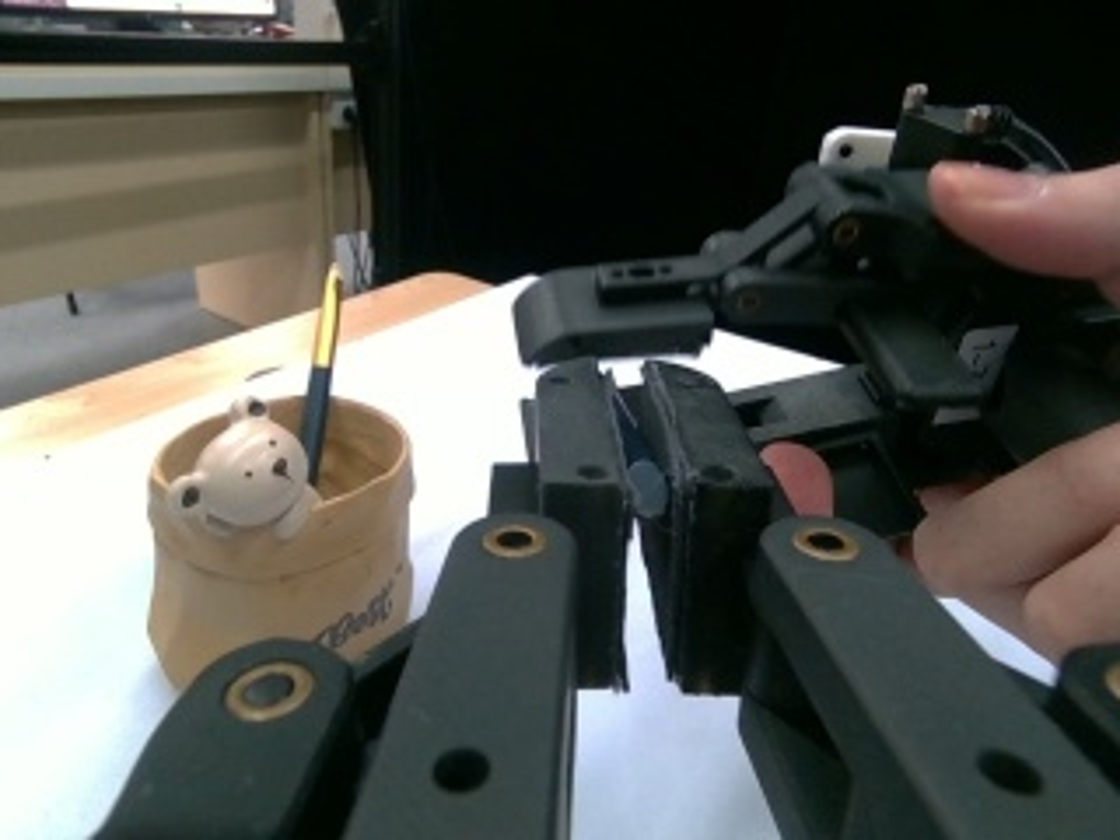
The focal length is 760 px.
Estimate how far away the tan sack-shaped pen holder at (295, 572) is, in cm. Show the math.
Actual size ≈ 7.2 cm
Edges: (155, 544), (407, 544)
Size in the image = 407 - 155 = 252 px
Distance from the camera = focal length * actual size / size in the image = 760 * 7.2 / 252 = 21.7 cm
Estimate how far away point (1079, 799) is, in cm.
4.6
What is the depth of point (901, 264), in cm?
15.2
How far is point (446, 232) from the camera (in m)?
1.538
